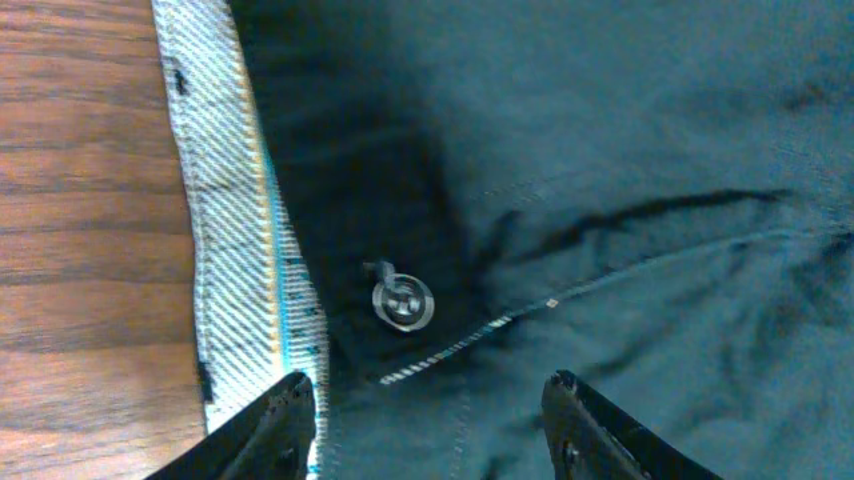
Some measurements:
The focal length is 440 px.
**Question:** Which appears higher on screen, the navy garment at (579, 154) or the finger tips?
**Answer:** the navy garment at (579, 154)

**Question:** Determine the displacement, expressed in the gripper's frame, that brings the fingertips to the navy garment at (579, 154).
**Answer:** right 2.0 in, up 1.3 in, forward 3.0 in

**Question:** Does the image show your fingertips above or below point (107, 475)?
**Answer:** above

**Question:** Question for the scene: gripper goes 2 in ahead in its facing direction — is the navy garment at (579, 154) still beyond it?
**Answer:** yes

